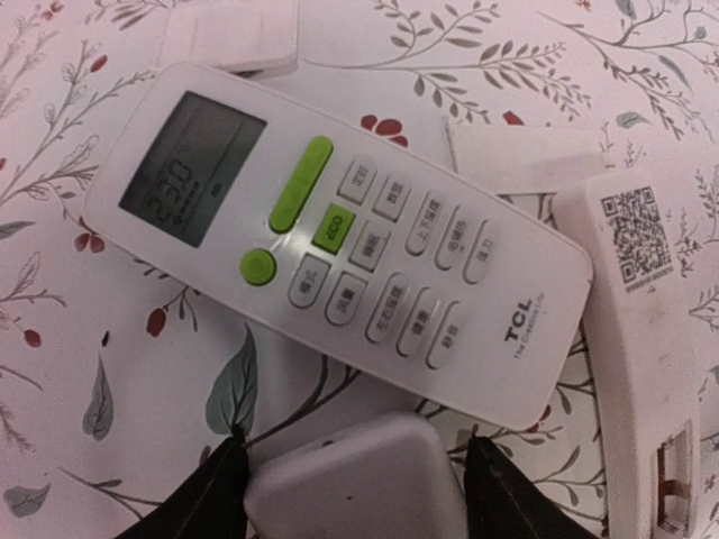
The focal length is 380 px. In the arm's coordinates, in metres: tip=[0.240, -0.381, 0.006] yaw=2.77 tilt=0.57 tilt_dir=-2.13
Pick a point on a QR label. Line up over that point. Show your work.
QR label: pixel (633, 213)
Where the gripper would land: (357, 458)
Gap right in the image ≈ 0.082 m
Gap up in the image ≈ 0.066 m
Image right, in the arm's axes = (cos(yaw), sin(yaw)) = (cos(2.77), sin(2.77)) = (-0.932, 0.363)
Image up, in the arm's axes = (-sin(yaw), cos(yaw)) = (-0.363, -0.932)
Move = gap right × image right + gap up × image up = 0.082 × (-0.932, 0.363) + 0.066 × (-0.363, -0.932) = (-0.100, -0.032) m
Target = tip + move = (0.240, -0.381) + (-0.100, -0.032) = (0.140, -0.413) m
Length of the move = √((-0.100)² + (-0.032)²) = 0.105 m
Lined up before the move (within 0.02 m)? 0.105 ≥ 0.02, so no
